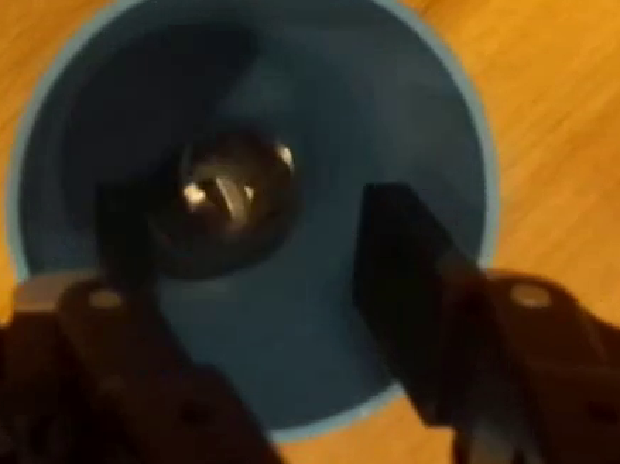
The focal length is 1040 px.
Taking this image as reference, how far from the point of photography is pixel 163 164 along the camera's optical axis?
0.23 meters

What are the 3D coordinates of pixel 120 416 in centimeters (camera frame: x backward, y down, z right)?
(-9.7, 1.7, -1.8)

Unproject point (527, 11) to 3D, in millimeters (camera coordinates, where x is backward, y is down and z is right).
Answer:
(-254, -52, 49)

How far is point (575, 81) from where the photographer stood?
0.851 ft

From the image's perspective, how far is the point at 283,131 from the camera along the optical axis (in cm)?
22.8

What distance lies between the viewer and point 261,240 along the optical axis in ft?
0.76

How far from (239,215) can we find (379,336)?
0.218ft

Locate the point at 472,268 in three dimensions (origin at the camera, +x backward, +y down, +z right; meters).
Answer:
(-0.145, 0.005, 0.021)

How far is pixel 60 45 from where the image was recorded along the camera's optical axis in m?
0.23

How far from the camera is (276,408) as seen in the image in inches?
7.03

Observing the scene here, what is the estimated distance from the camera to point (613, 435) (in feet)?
0.34

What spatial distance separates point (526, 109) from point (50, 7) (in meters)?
0.11

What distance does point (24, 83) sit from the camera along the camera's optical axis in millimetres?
229

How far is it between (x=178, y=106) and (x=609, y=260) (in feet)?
0.37

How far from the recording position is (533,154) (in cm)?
26.1
